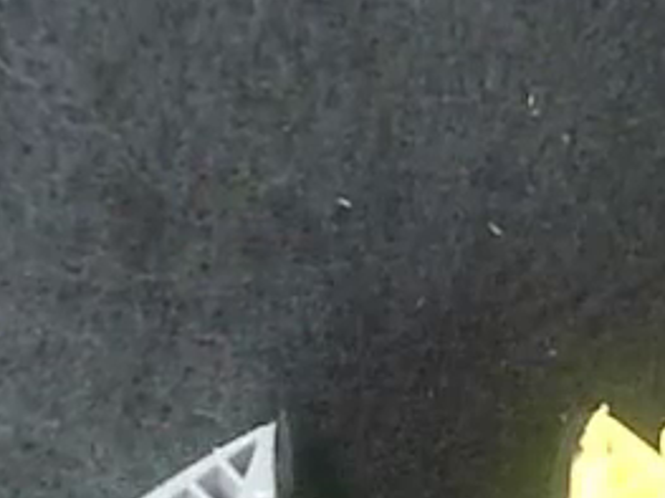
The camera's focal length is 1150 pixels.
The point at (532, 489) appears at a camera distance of 0.125 m.
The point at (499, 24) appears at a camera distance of 0.118 m.
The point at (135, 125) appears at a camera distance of 0.121 m.
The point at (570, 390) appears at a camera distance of 0.123 m.
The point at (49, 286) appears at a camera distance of 0.124 m.
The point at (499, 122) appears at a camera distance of 0.119 m.
